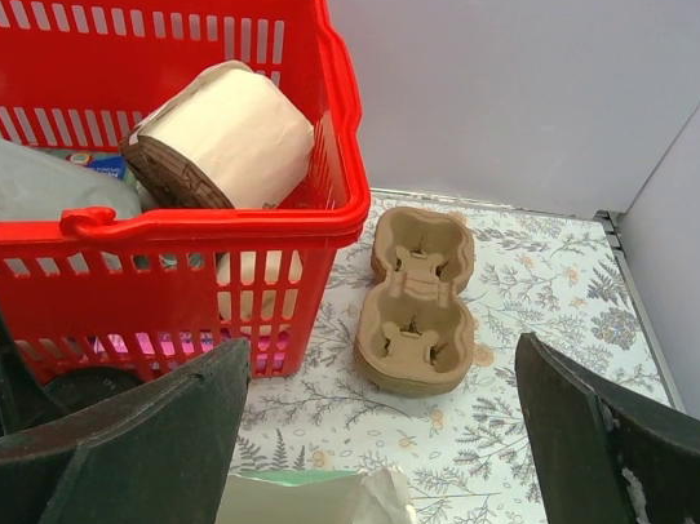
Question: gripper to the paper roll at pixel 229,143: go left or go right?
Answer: left

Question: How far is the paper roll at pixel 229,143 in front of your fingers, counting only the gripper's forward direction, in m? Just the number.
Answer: 0.244

